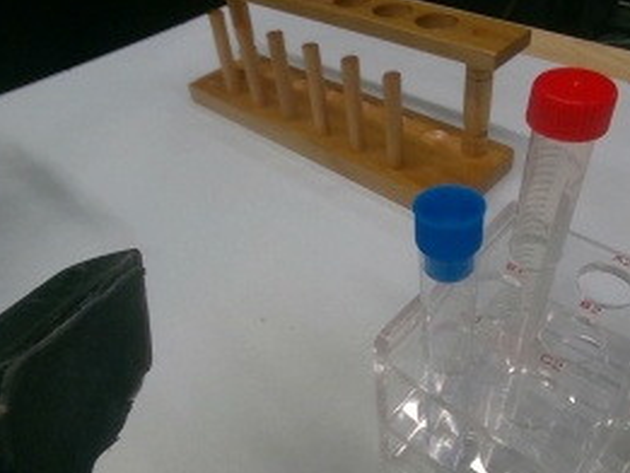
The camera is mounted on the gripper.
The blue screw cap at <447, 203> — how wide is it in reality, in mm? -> about 14mm
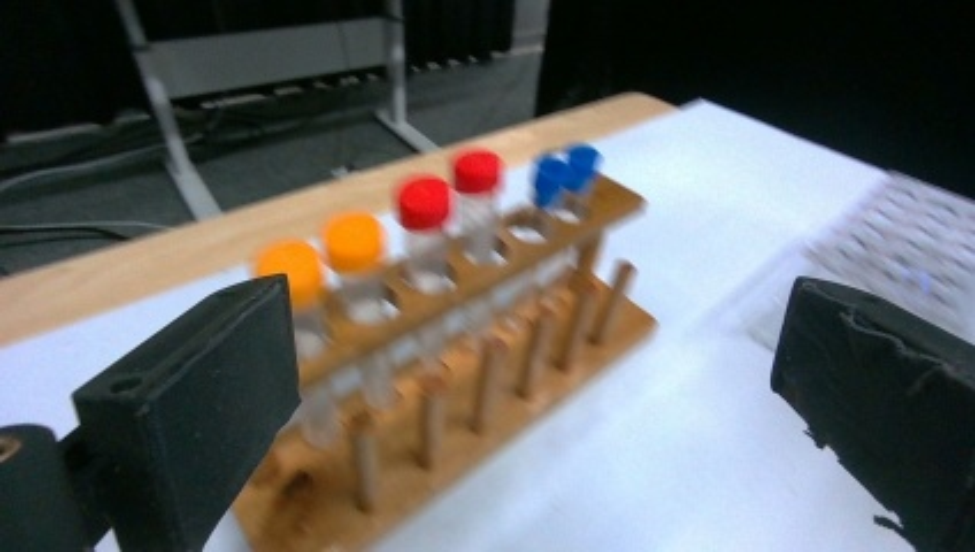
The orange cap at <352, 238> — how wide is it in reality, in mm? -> about 19mm
